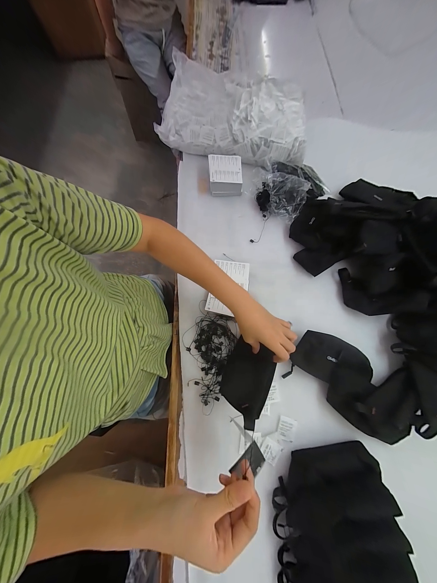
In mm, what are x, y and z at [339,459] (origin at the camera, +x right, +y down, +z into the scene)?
(236, 328, 368)

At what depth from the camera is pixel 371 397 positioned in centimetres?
40.2

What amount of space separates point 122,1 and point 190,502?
177.5 cm

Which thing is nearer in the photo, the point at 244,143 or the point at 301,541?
the point at 301,541

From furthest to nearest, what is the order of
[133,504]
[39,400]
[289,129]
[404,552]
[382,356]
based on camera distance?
[289,129]
[382,356]
[404,552]
[133,504]
[39,400]

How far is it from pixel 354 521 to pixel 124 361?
1.500 feet

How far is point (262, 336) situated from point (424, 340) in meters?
0.396

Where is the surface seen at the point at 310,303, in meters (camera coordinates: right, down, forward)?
(0.237, 0.030, 0.485)

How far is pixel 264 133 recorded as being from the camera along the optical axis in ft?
1.745

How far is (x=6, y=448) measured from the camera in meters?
0.173

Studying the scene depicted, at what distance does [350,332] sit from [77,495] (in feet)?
1.926

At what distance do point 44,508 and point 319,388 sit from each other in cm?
48.7

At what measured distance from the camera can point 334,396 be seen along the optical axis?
408mm

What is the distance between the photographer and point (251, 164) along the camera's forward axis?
1.935ft

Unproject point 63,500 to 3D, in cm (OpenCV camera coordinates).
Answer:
(-19.8, 26.7, 24.1)

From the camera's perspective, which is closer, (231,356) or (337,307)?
(231,356)

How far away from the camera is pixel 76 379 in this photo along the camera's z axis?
9.48 inches

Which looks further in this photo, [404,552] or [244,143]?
[244,143]

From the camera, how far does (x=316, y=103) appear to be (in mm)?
714

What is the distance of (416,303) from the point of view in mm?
429

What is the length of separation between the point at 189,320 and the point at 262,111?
2.043ft

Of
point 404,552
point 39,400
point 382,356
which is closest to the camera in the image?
point 39,400

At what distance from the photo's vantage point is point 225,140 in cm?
54.0
